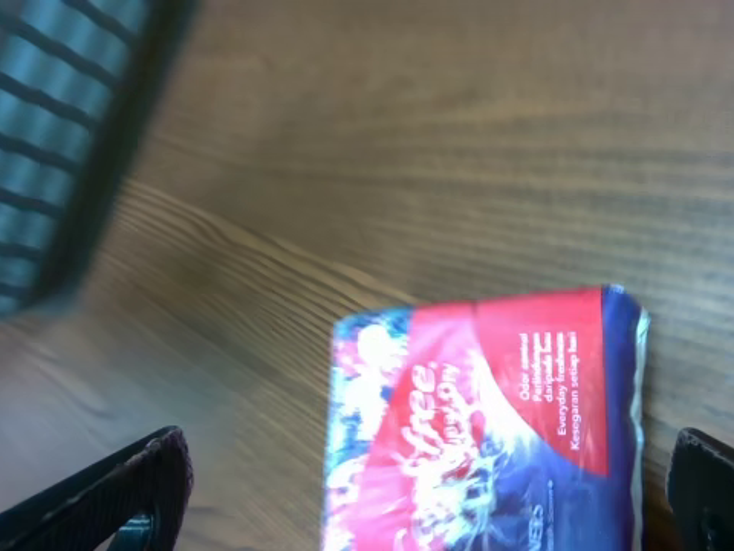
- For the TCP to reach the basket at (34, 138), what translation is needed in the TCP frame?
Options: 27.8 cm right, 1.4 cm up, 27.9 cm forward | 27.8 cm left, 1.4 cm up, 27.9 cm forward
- 27.8 cm left, 1.4 cm up, 27.9 cm forward
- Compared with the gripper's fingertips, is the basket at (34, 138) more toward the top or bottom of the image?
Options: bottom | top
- top
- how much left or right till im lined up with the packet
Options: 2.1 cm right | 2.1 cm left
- 2.1 cm right
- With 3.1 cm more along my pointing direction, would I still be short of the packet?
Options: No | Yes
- Yes
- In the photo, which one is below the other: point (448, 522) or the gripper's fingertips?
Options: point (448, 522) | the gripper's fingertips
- point (448, 522)
